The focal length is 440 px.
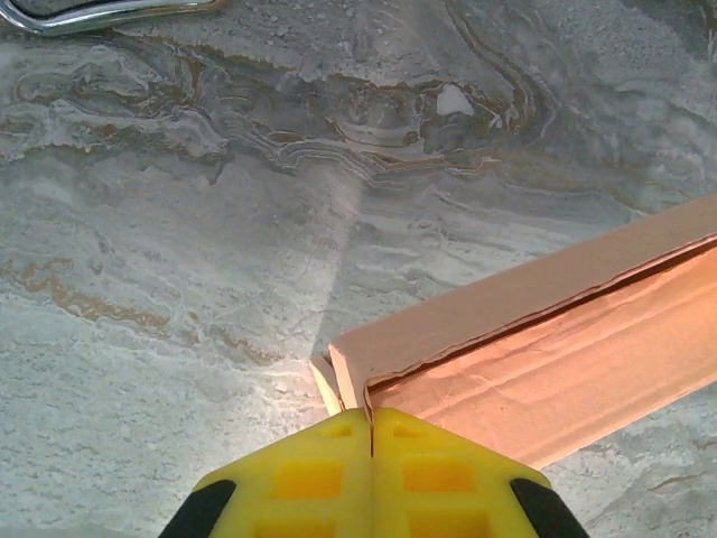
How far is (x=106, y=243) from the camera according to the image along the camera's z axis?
196 millimetres

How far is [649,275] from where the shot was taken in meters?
0.125

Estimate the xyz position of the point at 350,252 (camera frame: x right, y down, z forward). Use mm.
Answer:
(-7, -8, 221)

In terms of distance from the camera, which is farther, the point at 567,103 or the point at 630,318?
the point at 567,103

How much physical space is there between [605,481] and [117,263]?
0.909 feet

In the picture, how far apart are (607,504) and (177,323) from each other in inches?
9.76

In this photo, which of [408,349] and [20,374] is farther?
[20,374]

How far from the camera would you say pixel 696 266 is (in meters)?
0.129

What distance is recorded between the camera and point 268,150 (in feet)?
0.708

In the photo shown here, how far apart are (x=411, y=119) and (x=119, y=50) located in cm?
14.5

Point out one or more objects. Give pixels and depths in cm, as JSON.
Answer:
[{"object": "box", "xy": [538, 342], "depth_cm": 11.8}]

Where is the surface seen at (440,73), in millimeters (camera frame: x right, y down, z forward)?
(42, -108, 240)

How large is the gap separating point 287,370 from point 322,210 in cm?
8.0

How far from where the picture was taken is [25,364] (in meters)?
0.185

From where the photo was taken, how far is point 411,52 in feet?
0.778

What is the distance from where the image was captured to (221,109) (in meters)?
0.212

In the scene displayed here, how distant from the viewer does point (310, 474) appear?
0.071 metres

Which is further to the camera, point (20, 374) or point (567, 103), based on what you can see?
point (567, 103)
